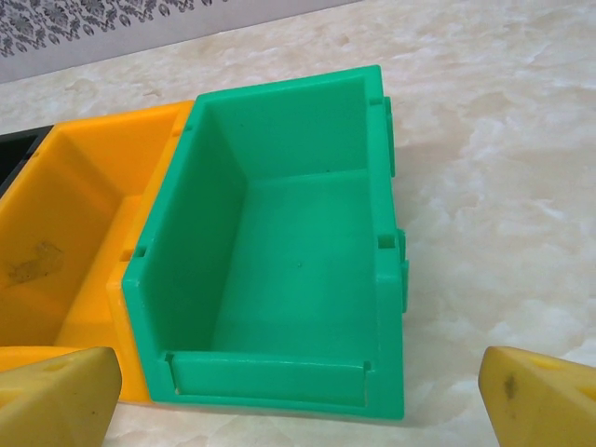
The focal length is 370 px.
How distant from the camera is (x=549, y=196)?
0.223m

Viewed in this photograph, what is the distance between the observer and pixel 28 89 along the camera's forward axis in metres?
0.537

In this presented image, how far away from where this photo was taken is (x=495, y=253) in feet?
0.694

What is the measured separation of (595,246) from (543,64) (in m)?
0.172

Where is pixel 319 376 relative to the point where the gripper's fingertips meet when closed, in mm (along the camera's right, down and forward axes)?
(9, 28, 62)

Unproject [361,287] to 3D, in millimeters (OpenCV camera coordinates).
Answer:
(38, 36, 218)

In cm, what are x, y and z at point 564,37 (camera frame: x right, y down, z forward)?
(22.2, -15.8, 30.2)

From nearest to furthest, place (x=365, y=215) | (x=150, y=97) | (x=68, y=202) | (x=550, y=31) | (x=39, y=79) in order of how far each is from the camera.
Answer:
(x=365, y=215) < (x=68, y=202) < (x=550, y=31) < (x=150, y=97) < (x=39, y=79)

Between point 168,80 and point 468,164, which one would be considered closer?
point 468,164

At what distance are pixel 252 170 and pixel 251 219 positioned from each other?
40 mm

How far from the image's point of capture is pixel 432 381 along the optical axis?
182 mm

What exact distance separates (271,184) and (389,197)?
5.68 inches

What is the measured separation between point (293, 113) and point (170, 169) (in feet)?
0.281

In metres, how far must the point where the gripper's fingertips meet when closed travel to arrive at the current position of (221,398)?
0.096

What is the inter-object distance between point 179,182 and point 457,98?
230mm

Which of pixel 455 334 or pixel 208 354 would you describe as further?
pixel 455 334

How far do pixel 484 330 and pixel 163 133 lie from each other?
0.238 metres

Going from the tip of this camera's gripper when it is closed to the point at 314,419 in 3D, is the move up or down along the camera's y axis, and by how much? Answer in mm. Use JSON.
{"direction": "down", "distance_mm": 63}

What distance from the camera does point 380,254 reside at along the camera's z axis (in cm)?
14.3

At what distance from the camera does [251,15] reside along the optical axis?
0.458 metres

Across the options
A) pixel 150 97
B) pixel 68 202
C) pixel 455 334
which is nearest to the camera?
pixel 455 334

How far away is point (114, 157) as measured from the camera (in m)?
0.283

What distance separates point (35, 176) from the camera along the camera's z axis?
24.8 cm

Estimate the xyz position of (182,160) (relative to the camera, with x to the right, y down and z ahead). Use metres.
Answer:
(-0.065, -0.038, 0.208)

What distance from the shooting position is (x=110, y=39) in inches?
19.76

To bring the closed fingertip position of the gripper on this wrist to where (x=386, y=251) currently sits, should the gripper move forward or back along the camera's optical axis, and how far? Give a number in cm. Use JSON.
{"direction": "forward", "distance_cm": 4.9}

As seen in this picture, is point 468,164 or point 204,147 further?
point 468,164
